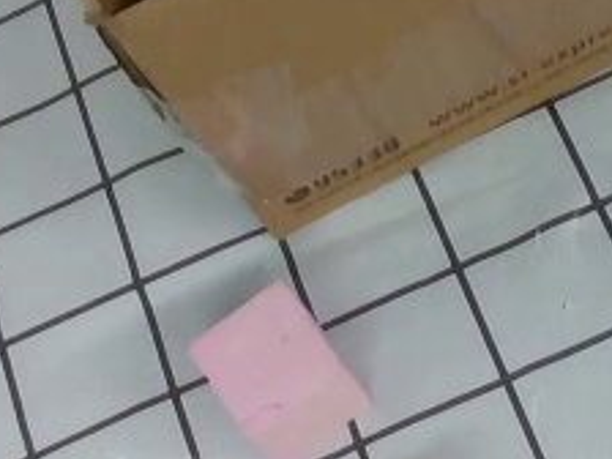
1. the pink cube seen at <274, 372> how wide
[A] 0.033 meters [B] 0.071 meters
A
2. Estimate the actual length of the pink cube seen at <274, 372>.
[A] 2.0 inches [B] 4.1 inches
A
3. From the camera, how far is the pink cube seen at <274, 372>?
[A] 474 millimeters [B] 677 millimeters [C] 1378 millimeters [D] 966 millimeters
A
